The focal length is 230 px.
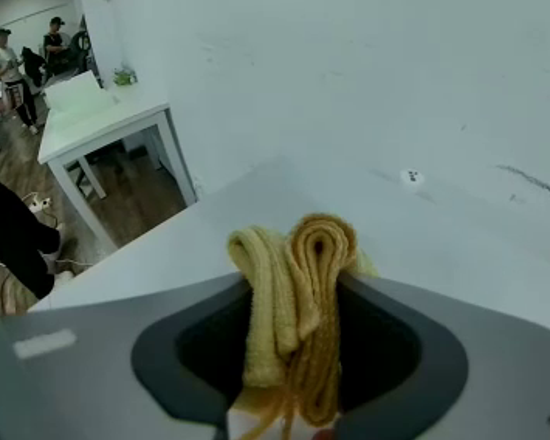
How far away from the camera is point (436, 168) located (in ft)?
0.867

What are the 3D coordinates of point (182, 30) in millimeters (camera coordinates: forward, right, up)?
(539, -302, 549)

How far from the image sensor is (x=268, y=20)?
1.025 ft

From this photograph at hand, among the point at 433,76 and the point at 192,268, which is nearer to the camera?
the point at 192,268

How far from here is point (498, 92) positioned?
0.505 feet

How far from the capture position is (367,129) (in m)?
0.309

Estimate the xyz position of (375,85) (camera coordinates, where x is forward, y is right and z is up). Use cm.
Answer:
(25.7, 13.3, 17.4)

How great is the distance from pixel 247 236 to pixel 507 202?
1.038 ft

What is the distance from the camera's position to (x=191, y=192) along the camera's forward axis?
4.774ft

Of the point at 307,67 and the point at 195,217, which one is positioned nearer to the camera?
the point at 195,217

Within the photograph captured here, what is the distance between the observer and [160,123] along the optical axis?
3.345ft

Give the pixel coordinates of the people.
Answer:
(2,67)

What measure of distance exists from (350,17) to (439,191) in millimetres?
269

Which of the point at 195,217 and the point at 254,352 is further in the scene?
the point at 195,217

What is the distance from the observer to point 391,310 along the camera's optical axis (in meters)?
0.073

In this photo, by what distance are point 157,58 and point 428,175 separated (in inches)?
43.33

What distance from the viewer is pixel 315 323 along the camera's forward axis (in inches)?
3.60

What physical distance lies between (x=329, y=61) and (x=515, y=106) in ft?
0.828
